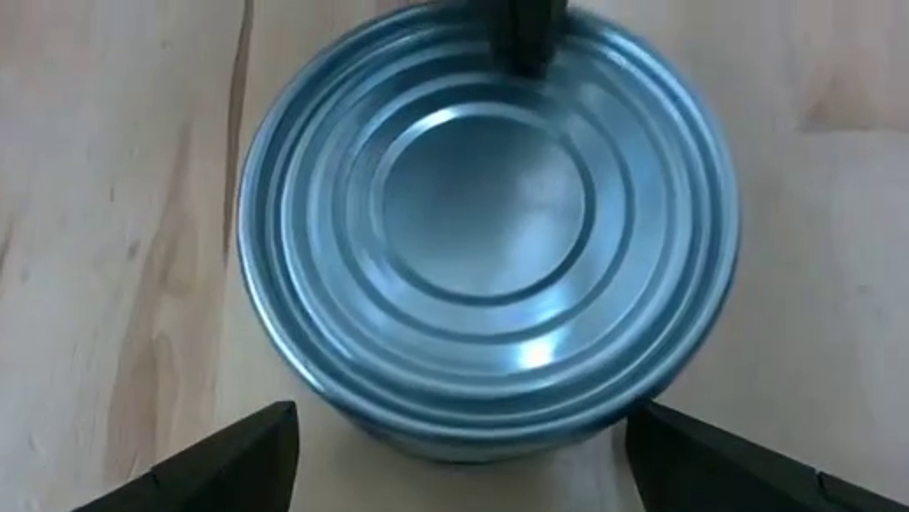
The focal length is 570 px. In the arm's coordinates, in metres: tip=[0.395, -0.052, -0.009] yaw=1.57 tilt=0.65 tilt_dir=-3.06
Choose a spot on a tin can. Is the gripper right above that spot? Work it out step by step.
Tin can: at (489, 222)
Going straight down, the gripper lands at: (467, 421)
Offset right in the image ≈ 0.004 m
Offset up in the image ≈ 0.029 m
Image right, in the arm's axes = (cos(yaw), sin(yaw)) = (cos(1.57), sin(1.57)) = (0.001, 1.000)
Image up, in the arm's axes = (-sin(yaw), cos(yaw)) = (-1.000, 0.001)
Move = offset right × image right + offset up × image up = 0.004 × (0.001, 1.000) + 0.029 × (-1.000, 0.001) = (-0.029, 0.004) m
New position = tip + move = (0.395, -0.052) + (-0.029, 0.004) = (0.366, -0.048) m
Length of the move = √((-0.029)² + 0.004²) = 0.029 m
Lined up (within 0.02 m)? 0.029 ≥ 0.02, so no
